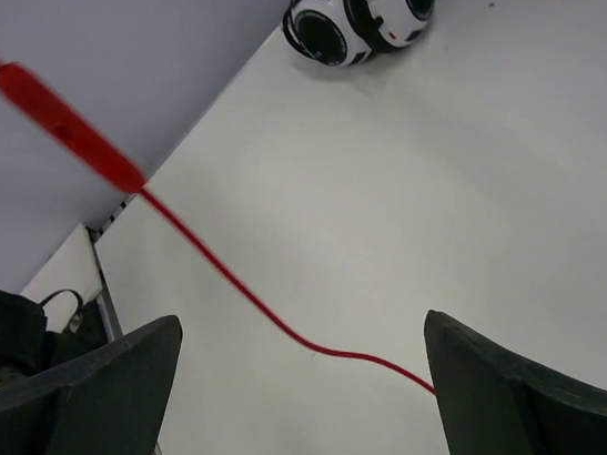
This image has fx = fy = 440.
<question>From the camera's view, which side of the gripper, right or left, is opposite the side the earcup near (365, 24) is on?</question>
<answer>left</answer>
<question>If I draw an arrow from the earcup to the gripper, does it point left or right?</question>
<answer>left</answer>
